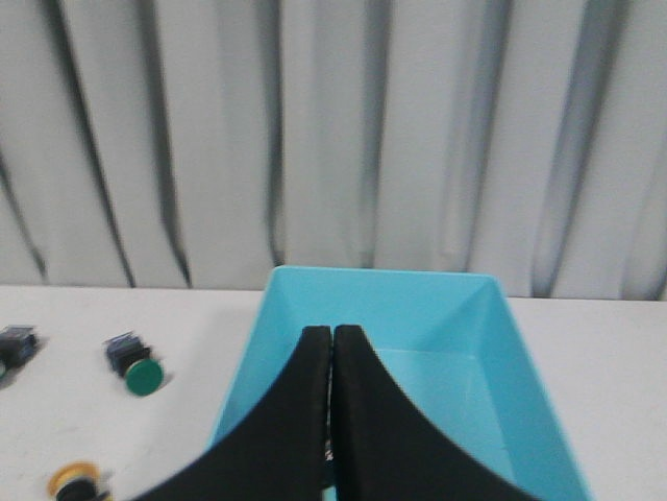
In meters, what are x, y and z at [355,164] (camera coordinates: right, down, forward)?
(0.031, -0.088, 0.609)

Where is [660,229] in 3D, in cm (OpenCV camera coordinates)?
(40.3, -1.1, 63.3)

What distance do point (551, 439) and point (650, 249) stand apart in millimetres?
399

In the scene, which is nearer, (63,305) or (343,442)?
(343,442)

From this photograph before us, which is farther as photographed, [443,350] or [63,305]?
[63,305]

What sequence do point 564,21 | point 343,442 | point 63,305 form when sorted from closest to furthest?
point 343,442
point 564,21
point 63,305

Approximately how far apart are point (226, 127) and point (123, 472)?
1.154 feet

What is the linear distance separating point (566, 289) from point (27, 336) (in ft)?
2.16

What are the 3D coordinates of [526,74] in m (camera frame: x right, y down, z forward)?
(0.204, -0.169, 0.536)

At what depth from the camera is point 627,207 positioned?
1.989 feet

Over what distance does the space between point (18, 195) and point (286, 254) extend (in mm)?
340

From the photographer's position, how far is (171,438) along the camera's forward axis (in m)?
0.48

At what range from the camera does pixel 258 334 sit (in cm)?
47.3

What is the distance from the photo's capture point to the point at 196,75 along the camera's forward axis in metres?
0.54

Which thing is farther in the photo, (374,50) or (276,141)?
(276,141)

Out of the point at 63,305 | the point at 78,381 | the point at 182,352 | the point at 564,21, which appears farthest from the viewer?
the point at 63,305

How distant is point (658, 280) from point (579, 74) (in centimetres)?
30.3

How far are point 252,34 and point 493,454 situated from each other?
0.47 meters

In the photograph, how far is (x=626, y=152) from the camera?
571 mm

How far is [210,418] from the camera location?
19.78 inches

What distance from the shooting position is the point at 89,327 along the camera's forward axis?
63.0 cm

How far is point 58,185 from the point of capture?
2.036 ft

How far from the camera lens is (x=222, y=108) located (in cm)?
55.7
